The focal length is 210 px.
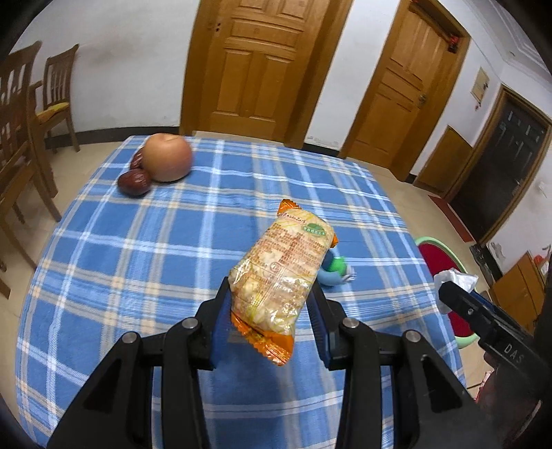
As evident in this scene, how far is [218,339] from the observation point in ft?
0.25

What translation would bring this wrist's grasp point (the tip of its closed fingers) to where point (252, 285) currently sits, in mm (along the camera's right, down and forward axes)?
(-10, -7, -29)

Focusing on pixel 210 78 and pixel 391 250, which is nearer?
pixel 391 250

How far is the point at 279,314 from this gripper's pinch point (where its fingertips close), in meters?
0.04

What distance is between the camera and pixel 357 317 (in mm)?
196

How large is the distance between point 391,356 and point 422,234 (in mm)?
1790

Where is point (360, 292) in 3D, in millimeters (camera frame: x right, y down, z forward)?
(98, 72, 219)

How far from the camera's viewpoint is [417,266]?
27.3 centimetres

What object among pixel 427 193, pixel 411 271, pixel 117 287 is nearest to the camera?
pixel 117 287

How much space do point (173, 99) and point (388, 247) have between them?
5.122ft

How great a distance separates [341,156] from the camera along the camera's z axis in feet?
5.76

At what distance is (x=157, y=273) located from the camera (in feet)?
0.58

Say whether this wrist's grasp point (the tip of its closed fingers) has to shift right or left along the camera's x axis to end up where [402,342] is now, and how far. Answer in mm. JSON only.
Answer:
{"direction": "right", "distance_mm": 51}

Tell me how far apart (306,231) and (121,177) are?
248 millimetres

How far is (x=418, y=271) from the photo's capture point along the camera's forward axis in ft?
0.87

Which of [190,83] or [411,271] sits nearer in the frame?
[411,271]

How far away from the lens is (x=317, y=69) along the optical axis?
1172mm

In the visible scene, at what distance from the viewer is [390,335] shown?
2.77 inches

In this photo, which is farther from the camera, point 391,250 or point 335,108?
point 335,108

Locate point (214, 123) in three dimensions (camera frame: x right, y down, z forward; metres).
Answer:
(-0.496, -0.879, 1.582)

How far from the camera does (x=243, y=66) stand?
1.26 metres

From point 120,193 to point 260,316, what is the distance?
0.26 m

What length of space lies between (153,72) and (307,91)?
44.76 inches

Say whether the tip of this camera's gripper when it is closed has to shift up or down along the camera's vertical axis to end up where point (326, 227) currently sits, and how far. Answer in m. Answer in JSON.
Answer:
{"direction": "up", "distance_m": 0.035}

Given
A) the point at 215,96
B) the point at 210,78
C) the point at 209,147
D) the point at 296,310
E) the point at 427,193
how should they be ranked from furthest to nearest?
the point at 427,193 > the point at 215,96 > the point at 210,78 > the point at 209,147 > the point at 296,310

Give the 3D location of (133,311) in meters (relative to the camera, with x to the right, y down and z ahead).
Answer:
(-0.122, 0.072, 0.145)

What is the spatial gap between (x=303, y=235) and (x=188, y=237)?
14.1 cm
